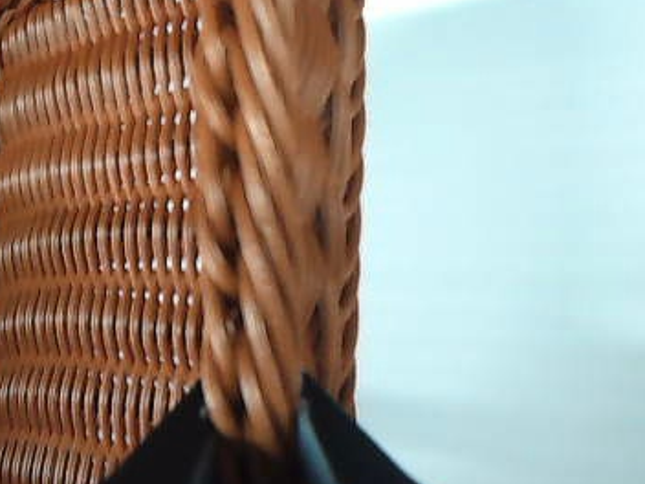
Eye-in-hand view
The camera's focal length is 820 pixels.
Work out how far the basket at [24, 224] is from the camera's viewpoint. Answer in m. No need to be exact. 0.24 m
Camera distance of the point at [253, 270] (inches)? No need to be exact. 4 in
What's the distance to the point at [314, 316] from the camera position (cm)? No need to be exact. 13 cm
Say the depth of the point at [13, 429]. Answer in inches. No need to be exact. 9 in
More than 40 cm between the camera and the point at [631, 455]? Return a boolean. False
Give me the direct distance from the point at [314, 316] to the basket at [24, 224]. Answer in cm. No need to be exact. 14 cm
